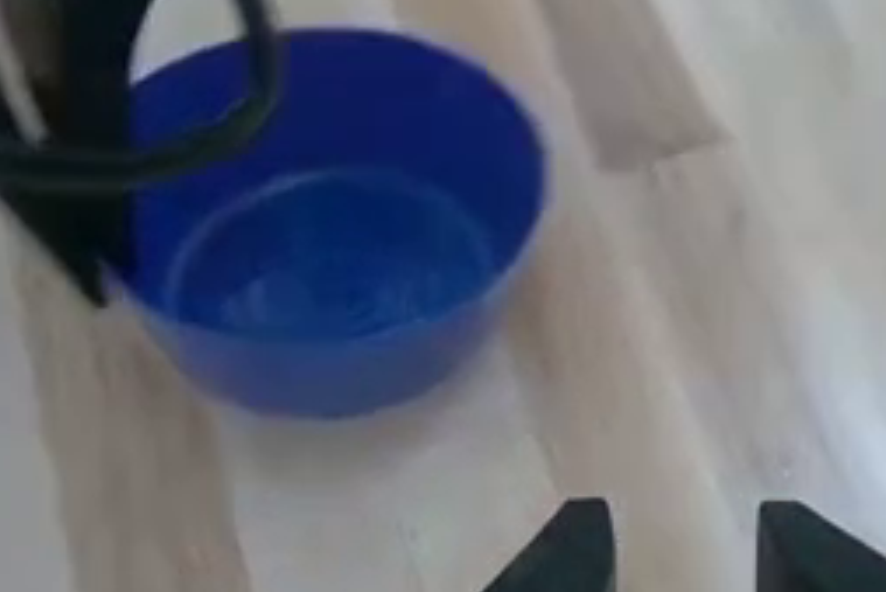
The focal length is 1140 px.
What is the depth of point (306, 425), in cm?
32.4
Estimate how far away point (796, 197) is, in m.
0.34
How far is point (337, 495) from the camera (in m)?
0.32
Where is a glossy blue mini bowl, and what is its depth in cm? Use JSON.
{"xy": [334, 246], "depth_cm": 33.7}
